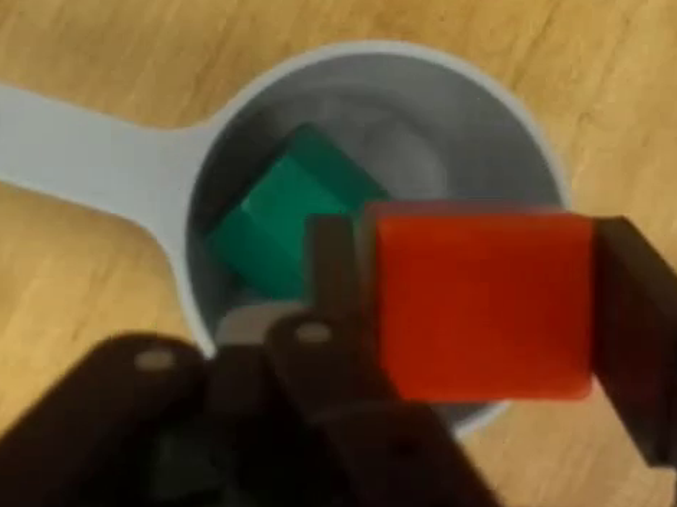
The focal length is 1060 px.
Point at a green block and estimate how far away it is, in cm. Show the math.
Pixel: (313, 182)
Edge pixels: (243, 279), (346, 157)
Apparent size = √((346 - 243)² + (279 - 157)²) = 160 px
Physical size ≈ 3.7 cm
Distance from the camera = focal length · physical size / apparent size = 1060 · 3.7 / 160 = 24.5 cm
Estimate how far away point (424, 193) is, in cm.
27.8
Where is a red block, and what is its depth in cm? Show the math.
Pixel: (480, 272)
Edge pixels: (482, 212), (482, 401)
Apparent size = 401 - 212 = 189 px
Physical size ≈ 2.8 cm
Distance from the camera = focal length · physical size / apparent size = 1060 · 2.8 / 189 = 15.7 cm
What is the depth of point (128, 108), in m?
0.270
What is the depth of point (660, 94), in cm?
29.3
